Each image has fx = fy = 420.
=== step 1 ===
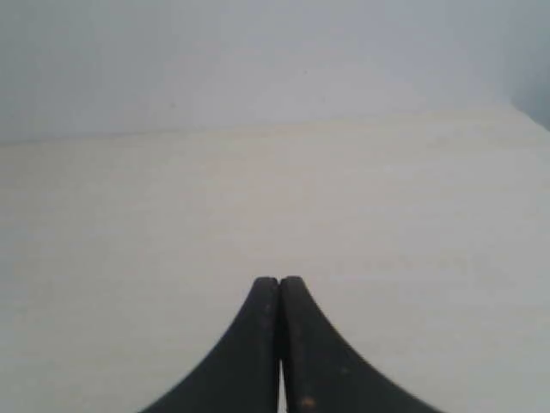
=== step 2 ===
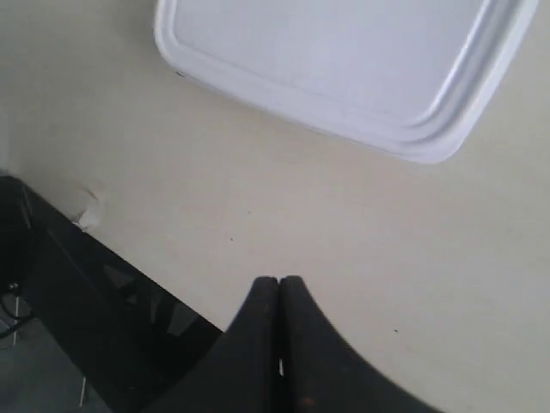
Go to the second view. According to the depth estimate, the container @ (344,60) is 7.9 inches from the camera.
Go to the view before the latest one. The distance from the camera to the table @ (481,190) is 20.1 inches.
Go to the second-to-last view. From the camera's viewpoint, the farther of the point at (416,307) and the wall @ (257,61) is the wall @ (257,61).
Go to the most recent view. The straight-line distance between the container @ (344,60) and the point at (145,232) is 9.9 inches.
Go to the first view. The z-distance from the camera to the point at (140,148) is 25.6 inches.
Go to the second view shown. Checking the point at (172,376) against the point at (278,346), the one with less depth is the point at (278,346).
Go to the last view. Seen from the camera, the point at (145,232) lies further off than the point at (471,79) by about 8.3 inches.
